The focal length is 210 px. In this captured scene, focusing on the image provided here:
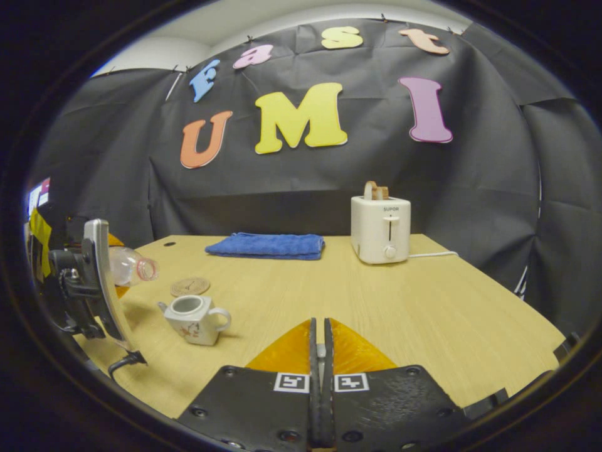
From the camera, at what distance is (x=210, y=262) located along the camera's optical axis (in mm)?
547

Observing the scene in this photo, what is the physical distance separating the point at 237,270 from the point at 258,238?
19.0 cm

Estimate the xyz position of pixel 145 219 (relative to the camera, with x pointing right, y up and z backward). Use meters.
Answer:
(-0.901, 0.071, -0.940)

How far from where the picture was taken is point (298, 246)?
0.57m

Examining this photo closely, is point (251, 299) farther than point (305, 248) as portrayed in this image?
No

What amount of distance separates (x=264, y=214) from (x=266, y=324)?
591 mm

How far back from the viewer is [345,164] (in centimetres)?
68.0

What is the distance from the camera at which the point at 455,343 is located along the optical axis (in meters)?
0.17

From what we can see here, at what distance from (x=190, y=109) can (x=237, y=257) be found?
1.00 metres

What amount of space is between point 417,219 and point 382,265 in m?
0.31

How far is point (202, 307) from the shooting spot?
0.703 feet

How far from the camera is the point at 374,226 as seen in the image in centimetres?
45.7

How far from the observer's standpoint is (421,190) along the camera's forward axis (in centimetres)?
61.9

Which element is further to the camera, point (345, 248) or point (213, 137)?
point (213, 137)

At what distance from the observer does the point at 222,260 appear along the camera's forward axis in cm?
55.9

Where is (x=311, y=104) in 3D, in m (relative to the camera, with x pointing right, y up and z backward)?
(0.028, 0.532, -0.669)

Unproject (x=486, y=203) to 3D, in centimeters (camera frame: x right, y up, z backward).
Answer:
(66.0, 11.9, -52.0)

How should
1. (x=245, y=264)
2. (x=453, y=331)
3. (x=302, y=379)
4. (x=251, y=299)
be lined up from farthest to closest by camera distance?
(x=245, y=264), (x=251, y=299), (x=453, y=331), (x=302, y=379)

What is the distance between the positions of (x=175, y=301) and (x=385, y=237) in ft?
1.45

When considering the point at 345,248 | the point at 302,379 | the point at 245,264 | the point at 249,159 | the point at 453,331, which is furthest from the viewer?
the point at 249,159

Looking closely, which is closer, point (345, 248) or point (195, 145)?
point (345, 248)

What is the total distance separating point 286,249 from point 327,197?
28.4cm

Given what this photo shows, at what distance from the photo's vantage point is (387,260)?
0.46m
